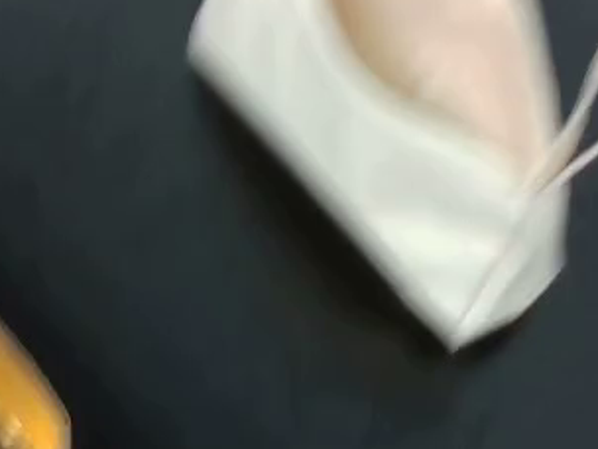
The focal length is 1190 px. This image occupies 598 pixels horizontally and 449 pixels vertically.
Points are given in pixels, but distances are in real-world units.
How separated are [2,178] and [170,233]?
0.244 feet

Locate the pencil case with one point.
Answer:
(390, 93)

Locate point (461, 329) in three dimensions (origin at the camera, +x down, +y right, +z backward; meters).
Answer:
(0.043, 0.067, -0.489)

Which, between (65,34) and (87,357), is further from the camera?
(65,34)

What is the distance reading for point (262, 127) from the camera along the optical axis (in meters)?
0.544

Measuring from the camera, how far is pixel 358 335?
19.56 inches

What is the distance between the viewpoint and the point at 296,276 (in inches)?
19.98

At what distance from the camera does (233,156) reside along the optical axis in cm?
53.6

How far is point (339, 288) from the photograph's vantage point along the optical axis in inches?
20.00

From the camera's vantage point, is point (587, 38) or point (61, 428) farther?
point (587, 38)

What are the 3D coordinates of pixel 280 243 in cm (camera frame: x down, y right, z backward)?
(0.8, -0.8, -51.5)

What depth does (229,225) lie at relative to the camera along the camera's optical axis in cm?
51.6

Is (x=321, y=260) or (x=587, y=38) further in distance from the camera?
(x=587, y=38)

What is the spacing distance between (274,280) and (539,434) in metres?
0.127

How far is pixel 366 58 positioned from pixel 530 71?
0.072 metres

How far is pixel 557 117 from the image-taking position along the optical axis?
1.914ft

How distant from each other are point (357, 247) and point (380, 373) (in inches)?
2.39

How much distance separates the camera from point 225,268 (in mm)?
503
